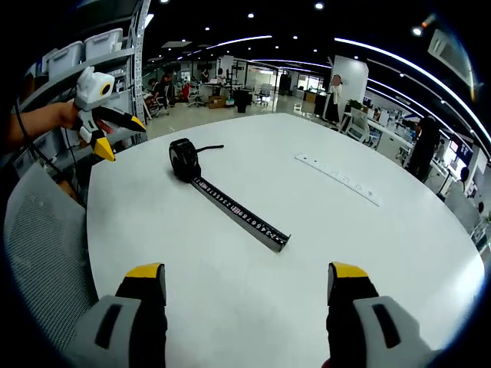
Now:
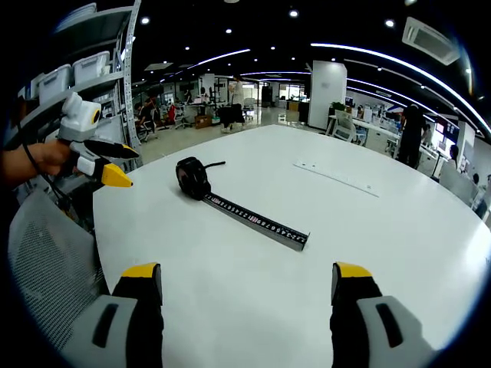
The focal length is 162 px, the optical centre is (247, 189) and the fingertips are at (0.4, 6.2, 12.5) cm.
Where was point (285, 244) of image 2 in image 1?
[263, 242]
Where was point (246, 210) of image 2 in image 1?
[230, 199]
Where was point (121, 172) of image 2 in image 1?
[108, 147]
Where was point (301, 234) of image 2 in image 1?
[281, 234]
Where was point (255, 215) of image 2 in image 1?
[238, 206]
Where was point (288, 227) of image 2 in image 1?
[270, 224]
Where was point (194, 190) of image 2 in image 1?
[183, 172]
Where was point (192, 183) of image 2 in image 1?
[182, 165]
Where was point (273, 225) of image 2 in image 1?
[254, 220]
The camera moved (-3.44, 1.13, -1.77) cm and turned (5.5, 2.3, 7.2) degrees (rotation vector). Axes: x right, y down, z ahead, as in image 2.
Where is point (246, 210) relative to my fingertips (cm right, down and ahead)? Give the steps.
Match in image 1: (230, 199)
Lens distortion: small
Without the rotation = (230, 199) rotated by (-5.5, -2.3, -7.2) degrees = (226, 217)
Shift in x = 226 - 246 = -20 px
Pixels from centre = 226 - 247 = -21 px
Depth = (focal length * move right - pixels from centre * move ahead) / shift = (162 * (-3.44) - (-21) * (-1.77)) / (-20) = (-557.28 - 37.17) / (-20) = -594.45 / (-20) = 29.7 cm
Right of the camera = (x - centre x) * depth / focal length = (246 - 247) * 29.7 / 162 = -0.2 cm
Down from the camera = (y - centre y) * depth / focal length = (210 - 189) * 29.7 / 162 = 3.8 cm
From the fingertips = (right, down, depth) - fingertips = (-0.2, 3.8, 29.7) - (0.4, 6.2, 12.5) = (-0.6, -2.4, 17.2) cm
Would the fingertips close on that exact spot? no
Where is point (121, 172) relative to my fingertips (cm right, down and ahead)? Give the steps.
Match in image 1: (108, 147)
Lens distortion: too large to triangulate
Depth by eye ~ 17.5 cm
Right of the camera ~ -17.6 cm
Down from the camera ~ -2.4 cm
From the fingertips = (right, down, depth) - fingertips = (-17.6, -2.4, 17.5) - (0.4, 6.2, 12.5) = (-18.0, -8.6, 5.0) cm
Would the fingertips close on that exact spot? no
